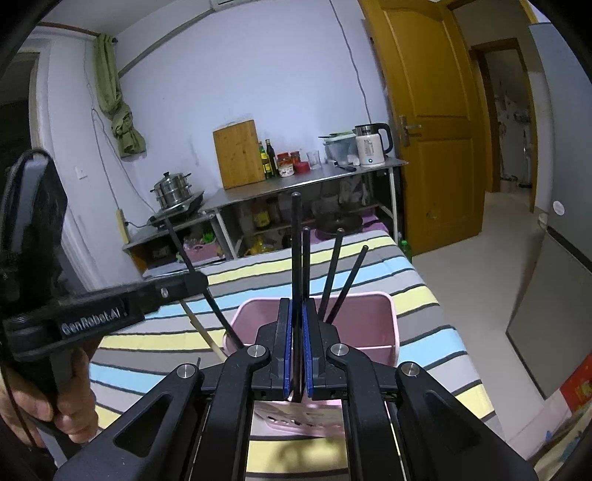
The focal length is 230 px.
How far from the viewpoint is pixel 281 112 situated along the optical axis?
1.362 metres

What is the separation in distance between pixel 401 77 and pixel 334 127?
2.012 feet

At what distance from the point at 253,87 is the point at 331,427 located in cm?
171.7

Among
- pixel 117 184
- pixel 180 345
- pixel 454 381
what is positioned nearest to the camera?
pixel 454 381

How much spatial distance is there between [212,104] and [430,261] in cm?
191.0

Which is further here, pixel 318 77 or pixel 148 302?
pixel 318 77

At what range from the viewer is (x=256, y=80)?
124.4cm

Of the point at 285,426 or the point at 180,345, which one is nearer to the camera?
the point at 285,426

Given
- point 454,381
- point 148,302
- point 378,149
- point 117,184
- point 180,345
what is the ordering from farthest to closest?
point 117,184 > point 378,149 > point 180,345 > point 454,381 > point 148,302

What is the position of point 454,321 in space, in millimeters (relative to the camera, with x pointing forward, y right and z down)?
(960, 866, 397)

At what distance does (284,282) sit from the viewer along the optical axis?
476 mm

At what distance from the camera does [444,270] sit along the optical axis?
1.305 meters

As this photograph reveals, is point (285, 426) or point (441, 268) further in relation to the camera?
point (441, 268)

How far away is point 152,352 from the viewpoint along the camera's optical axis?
0.360 m

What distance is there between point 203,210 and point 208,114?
0.753 meters

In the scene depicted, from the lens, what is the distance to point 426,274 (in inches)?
52.23

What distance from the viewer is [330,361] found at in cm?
7.5

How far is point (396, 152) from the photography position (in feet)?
3.979

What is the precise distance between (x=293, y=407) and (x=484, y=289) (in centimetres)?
150.5

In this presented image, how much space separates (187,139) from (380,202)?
145.6 cm

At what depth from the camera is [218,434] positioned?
0.138 feet

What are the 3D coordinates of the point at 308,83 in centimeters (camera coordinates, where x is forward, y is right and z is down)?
(126.6, 10.0, -113.6)

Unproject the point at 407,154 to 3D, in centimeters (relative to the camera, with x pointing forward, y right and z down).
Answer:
(117.2, 68.8, -56.5)
